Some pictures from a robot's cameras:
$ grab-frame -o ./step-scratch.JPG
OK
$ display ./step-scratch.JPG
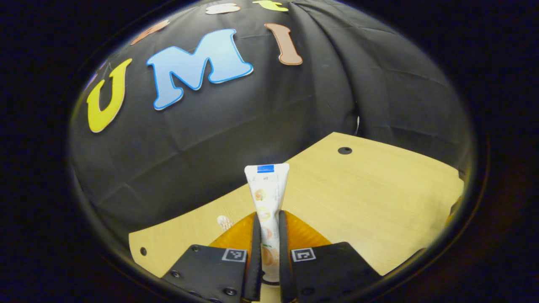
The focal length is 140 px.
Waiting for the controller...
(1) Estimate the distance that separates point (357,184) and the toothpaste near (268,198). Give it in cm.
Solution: about 26.3 cm
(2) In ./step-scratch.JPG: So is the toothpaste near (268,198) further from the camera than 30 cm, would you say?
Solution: no
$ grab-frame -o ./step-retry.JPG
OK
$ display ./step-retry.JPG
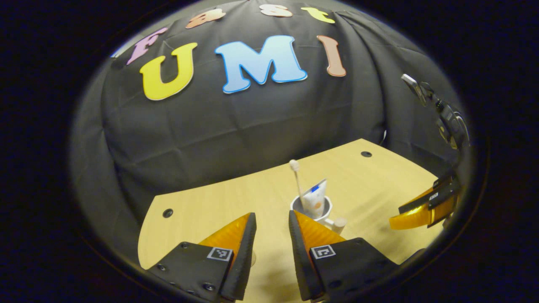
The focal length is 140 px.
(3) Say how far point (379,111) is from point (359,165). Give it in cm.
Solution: about 73.2 cm
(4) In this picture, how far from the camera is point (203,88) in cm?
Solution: about 50.1 cm
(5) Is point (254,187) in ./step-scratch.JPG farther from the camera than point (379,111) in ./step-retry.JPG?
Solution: no
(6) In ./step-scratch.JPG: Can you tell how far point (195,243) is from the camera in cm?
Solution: about 21.0 cm
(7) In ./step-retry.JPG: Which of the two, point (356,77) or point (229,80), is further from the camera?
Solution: point (356,77)
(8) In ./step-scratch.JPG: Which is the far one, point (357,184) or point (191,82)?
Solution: point (191,82)
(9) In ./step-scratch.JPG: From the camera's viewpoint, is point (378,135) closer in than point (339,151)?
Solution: no
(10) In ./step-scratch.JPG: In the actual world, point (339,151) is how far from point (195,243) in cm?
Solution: about 52.8 cm
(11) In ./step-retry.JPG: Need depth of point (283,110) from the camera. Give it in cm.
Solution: about 59.3 cm
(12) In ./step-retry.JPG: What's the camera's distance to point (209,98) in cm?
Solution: about 52.0 cm
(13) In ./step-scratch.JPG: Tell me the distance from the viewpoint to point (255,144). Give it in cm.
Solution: about 52.4 cm
